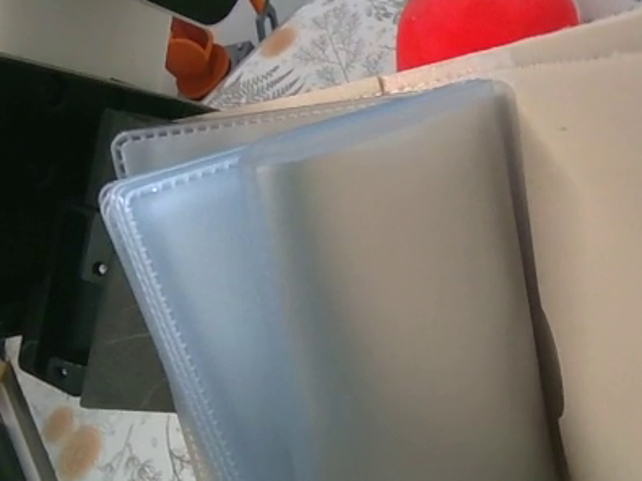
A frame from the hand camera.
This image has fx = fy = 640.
farther from camera (the spot at pixel (610,44) vs the spot at pixel (291,420))	the spot at pixel (291,420)
the spot at pixel (433,304) depth (from camera)	8.4 cm
direct distance the spot at pixel (291,420)–the spot at pixel (433,304)	2.4 cm
